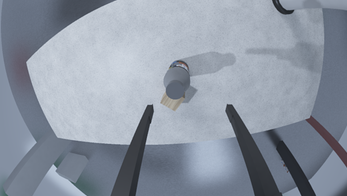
Query: Is the camera closer to the cube at column 171, row 102 than to the bottle at column 176, row 76? Yes or no?
Result: No.
Query: Is the camera closer to point column 149, row 154 than to point column 92, row 42? Yes or no?
Result: No.
Query: Is the camera closer to point column 87, row 144 than to point column 113, row 15? Yes or no?
Result: No.
Query: Is the camera closer to point column 215, row 29 than to point column 217, row 158? Yes or no?
Result: Yes.
